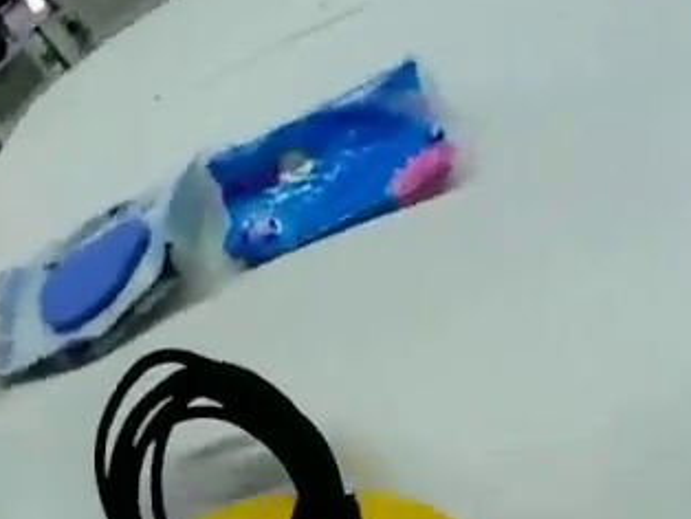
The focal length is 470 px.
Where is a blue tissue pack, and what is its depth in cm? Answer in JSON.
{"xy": [368, 152], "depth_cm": 24.5}
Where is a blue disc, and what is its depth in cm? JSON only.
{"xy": [95, 273], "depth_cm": 29.5}
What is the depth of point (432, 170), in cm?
21.6
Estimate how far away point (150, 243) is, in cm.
29.2
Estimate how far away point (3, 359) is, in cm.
30.0
